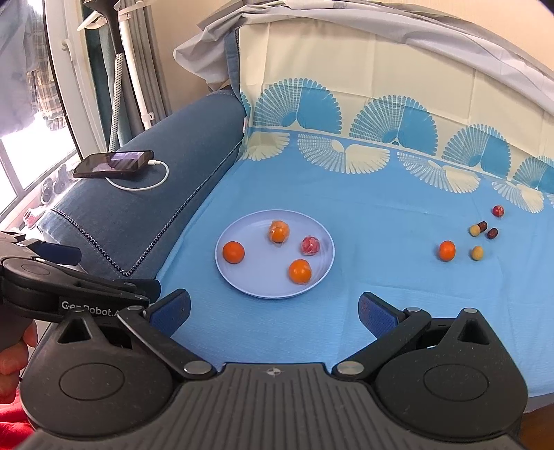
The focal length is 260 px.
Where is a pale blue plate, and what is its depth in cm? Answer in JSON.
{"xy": [242, 280], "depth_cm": 41.5}
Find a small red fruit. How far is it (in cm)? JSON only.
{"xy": [498, 210], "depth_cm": 48.0}
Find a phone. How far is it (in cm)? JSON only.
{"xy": [114, 163], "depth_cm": 39.7}
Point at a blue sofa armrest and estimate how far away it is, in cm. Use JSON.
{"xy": [145, 208], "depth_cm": 40.6}
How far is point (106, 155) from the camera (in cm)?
42.3
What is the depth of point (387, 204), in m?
0.547
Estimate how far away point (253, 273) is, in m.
0.426
